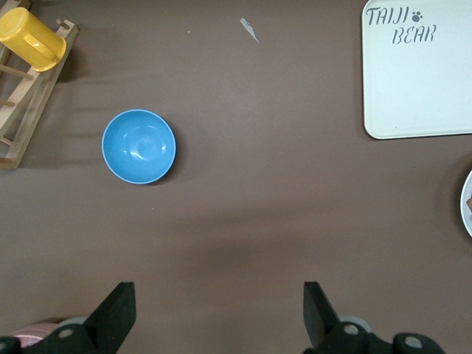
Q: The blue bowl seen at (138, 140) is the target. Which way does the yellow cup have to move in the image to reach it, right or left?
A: right
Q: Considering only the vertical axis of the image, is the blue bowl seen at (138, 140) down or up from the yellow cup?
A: down
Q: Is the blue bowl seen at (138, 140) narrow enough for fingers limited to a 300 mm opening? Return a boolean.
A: true
